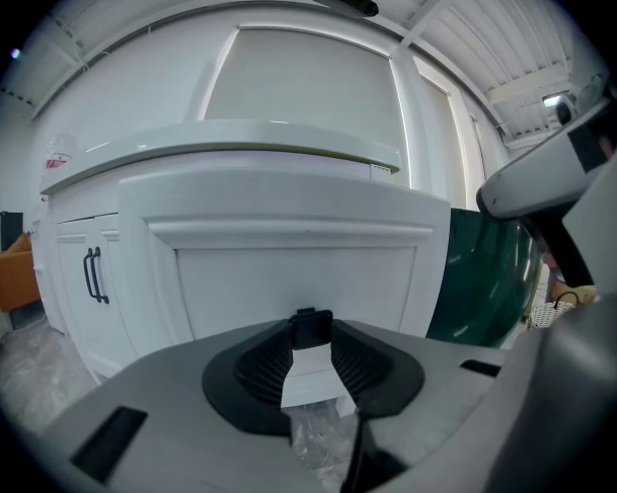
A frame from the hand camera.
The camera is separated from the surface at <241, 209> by 3.5 inches.
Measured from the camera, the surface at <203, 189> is 3.2 inches away.
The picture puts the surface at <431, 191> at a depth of 36.2 inches.
